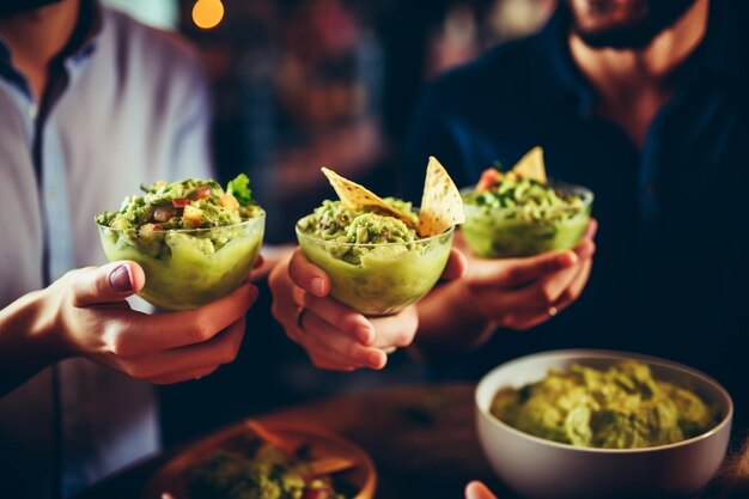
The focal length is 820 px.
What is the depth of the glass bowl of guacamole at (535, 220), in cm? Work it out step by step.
Opposite edges: (465, 215), (590, 215)
True span: about 10.4 cm
Span in pixels = 590 - 465 = 125 px
Distance = focal length * true span / span in pixels = 820 * 10.4 / 125 = 68.2 cm
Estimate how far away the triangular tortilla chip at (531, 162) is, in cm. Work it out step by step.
Opposite edges: (539, 146), (539, 182)
True span: about 3.2 cm
Span in pixels = 182 - 146 = 36 px
Distance = focal length * true span / span in pixels = 820 * 3.2 / 36 = 72.9 cm
